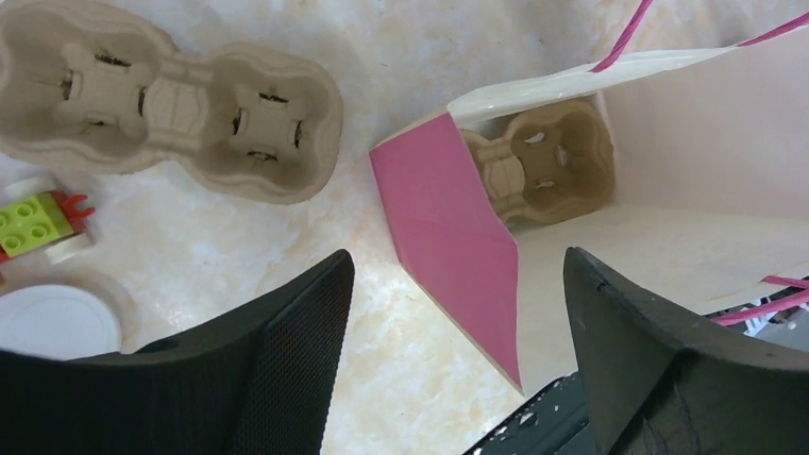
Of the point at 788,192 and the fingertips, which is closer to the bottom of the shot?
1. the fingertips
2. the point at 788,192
1
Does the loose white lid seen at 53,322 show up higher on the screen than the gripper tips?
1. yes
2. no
2
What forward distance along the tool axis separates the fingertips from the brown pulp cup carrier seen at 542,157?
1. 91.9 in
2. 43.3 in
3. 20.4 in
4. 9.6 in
4
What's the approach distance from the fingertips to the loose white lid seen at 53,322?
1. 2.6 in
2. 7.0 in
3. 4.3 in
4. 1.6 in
1
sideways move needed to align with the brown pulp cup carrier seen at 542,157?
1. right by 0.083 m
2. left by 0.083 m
1
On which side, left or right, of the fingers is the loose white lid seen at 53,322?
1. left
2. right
1
